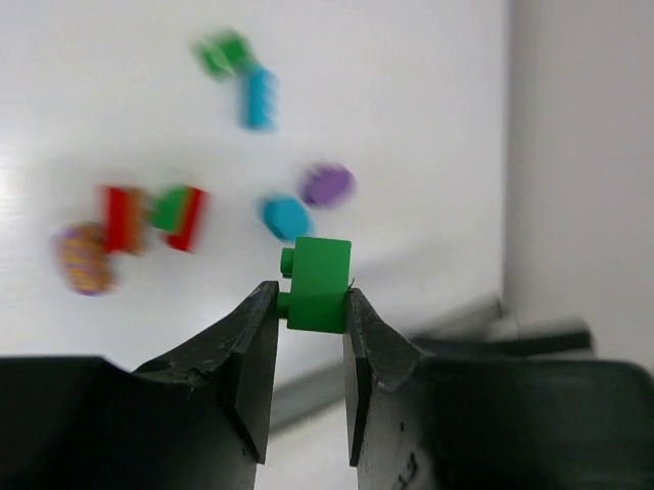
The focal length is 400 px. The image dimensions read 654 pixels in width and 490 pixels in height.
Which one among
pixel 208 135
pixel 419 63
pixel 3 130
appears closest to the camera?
pixel 3 130

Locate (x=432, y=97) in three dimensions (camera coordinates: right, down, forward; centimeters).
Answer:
(16.1, -23.1, 61.0)

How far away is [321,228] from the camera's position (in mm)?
522

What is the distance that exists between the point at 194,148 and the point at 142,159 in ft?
0.17

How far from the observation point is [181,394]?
0.05 meters

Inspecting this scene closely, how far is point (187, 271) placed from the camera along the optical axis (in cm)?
42.9

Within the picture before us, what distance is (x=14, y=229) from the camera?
1.112 ft

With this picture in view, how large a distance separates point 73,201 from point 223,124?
0.17 meters

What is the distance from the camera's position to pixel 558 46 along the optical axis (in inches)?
26.91

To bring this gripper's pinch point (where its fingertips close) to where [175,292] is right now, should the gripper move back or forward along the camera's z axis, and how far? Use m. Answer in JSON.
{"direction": "forward", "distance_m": 0.274}

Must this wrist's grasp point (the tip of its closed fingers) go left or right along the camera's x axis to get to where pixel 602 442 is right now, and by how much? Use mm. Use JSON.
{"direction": "right", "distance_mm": 26}

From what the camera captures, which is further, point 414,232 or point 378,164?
point 414,232

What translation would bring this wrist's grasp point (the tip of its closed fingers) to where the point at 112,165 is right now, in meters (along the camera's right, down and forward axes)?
(-0.196, -0.095, 0.226)

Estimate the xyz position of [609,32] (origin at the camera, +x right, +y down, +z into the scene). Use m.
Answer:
(0.442, -0.339, 0.622)

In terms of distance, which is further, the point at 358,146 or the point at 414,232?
the point at 414,232

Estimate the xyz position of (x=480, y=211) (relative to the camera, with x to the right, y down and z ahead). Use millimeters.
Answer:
(275, -66, 716)

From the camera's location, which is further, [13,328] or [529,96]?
[529,96]

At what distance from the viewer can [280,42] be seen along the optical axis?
0.46 meters

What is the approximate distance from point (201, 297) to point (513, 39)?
72.6 centimetres

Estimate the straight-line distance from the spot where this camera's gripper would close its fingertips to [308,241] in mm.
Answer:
22

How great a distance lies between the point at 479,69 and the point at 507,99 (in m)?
0.10

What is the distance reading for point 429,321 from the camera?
2.209ft

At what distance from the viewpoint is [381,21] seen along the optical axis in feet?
1.76

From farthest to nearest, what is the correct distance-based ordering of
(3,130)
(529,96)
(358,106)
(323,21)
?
(529,96) > (358,106) > (323,21) > (3,130)

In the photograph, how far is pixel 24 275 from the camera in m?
0.35

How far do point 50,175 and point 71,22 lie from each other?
133 mm

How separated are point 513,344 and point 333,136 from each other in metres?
0.34
